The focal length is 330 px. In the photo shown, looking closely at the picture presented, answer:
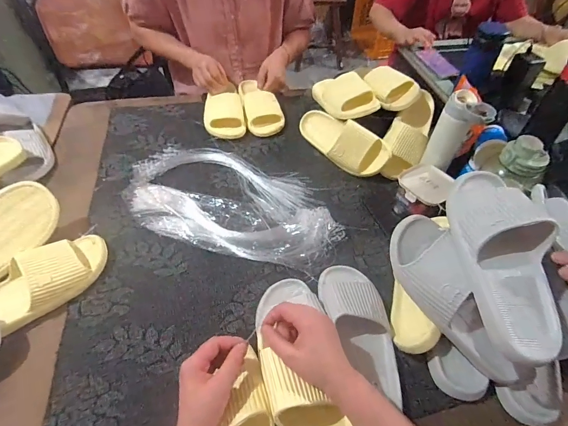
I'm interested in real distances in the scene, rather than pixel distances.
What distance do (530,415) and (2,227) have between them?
0.885 meters

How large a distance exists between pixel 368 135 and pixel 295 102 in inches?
12.66

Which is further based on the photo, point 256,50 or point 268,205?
point 256,50

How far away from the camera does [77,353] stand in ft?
1.707

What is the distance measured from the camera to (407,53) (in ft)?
3.395

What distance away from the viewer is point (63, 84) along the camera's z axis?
57.69 inches

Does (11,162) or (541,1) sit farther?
(541,1)

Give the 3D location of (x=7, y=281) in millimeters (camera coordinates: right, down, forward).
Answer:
(-456, 113, 578)

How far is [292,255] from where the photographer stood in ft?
2.077

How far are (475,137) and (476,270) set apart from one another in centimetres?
41.6

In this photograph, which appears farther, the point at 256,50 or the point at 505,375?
the point at 256,50

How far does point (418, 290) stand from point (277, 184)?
0.401m

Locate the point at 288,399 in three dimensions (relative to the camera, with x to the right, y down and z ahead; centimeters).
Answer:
(0.7, 22.2, 39.4)

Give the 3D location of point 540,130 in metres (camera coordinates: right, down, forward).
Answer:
(0.525, -0.169, 0.644)

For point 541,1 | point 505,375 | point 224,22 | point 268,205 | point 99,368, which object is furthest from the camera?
point 541,1

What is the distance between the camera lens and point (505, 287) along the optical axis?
15.92 inches

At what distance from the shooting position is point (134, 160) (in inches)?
31.71

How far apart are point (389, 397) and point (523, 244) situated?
0.283m

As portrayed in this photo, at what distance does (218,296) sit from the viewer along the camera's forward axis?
23.19 inches

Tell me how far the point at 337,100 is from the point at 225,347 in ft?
2.016

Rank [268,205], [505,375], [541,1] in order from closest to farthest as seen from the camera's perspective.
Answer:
1. [505,375]
2. [268,205]
3. [541,1]

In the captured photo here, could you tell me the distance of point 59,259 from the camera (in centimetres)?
58.0

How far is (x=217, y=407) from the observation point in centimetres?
39.4
